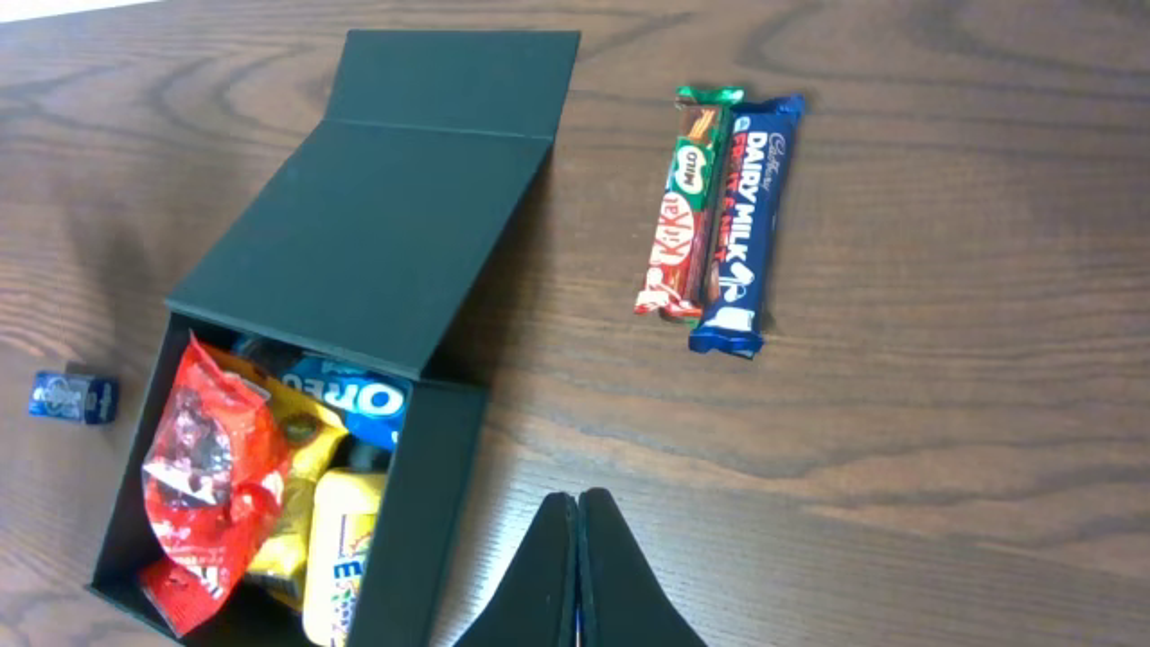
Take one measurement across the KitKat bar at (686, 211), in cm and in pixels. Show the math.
Actual size ≈ 13.3 cm
Edge pixels: (667, 317), (709, 91)
Size in the image = √((709 - 667)² + (317 - 91)²) = 230 px
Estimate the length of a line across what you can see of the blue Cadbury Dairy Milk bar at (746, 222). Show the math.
Actual size ≈ 14.0 cm
Edge pixels: (724, 350), (768, 101)
Size in the image = √((768 - 724)² + (350 - 101)²) = 253 px
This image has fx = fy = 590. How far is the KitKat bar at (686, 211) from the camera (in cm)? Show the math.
Depth = focal length × actual size / size in the image = 590 × 13.3 / 230 = 34.1 cm
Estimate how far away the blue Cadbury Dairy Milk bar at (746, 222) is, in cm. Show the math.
Depth = focal length × actual size / size in the image = 590 × 14.0 / 253 = 32.6 cm
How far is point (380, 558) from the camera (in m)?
0.30
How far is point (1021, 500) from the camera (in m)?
0.27
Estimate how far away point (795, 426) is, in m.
0.30
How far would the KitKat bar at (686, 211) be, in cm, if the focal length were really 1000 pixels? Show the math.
Depth = focal length × actual size / size in the image = 1000 × 13.3 / 230 = 57.8 cm
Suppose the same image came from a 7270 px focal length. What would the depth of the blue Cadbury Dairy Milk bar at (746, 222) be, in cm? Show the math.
Depth = focal length × actual size / size in the image = 7270 × 14.0 / 253 = 402.3 cm
